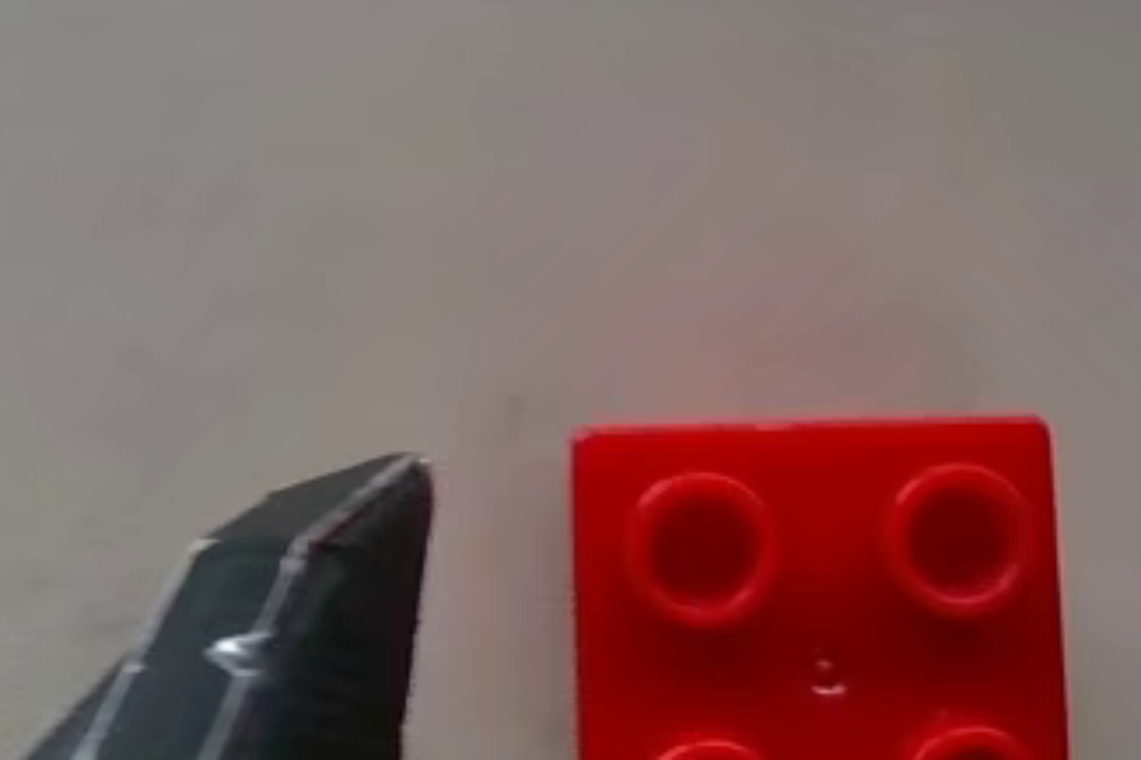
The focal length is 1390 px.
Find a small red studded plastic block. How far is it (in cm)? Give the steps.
Location: (820, 653)
Opposite edges: (579, 681), (1061, 662)
Size in the image = √((1061 − 579)² + (681 − 662)²) = 482 px
Actual size ≈ 3.4 cm
Distance from the camera = focal length × actual size ÷ size in the image = 1390 × 3.4 ÷ 482 = 9.8 cm
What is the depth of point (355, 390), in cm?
11.7
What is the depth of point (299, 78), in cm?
12.0
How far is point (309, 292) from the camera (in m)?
0.12
